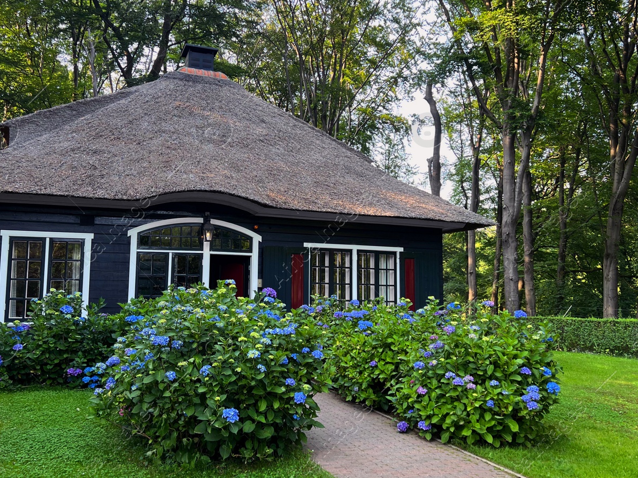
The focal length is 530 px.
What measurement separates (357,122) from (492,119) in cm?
1013

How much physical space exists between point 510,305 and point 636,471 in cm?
896

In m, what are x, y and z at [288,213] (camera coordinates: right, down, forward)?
(-0.60, -0.49, 10.32)

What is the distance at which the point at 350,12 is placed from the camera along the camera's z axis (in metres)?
20.8

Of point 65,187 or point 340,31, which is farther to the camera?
point 340,31

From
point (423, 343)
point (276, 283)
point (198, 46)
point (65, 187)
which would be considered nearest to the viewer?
point (423, 343)

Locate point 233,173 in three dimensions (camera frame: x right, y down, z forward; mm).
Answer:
(-1674, -1296, 10409)

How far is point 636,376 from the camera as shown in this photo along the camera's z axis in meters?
9.76

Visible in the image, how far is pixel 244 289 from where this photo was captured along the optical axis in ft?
36.7

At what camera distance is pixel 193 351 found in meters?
4.47

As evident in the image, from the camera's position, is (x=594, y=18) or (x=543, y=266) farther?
(x=543, y=266)

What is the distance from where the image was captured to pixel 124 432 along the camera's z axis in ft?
17.0

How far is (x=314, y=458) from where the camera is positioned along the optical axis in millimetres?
4793

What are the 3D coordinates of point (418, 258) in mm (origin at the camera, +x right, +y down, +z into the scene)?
(2302, 457, 12226)

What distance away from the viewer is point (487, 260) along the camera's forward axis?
27121 mm

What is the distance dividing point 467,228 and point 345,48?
38.8ft

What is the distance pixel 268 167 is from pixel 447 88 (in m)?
16.1

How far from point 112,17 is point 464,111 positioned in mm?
15878

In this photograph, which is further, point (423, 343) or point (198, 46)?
point (198, 46)

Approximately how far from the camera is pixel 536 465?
4741 mm

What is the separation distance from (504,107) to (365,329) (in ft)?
33.4

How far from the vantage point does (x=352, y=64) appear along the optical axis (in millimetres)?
22326

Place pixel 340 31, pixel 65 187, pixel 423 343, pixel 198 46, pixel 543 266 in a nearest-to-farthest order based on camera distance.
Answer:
pixel 423 343, pixel 65 187, pixel 198 46, pixel 340 31, pixel 543 266
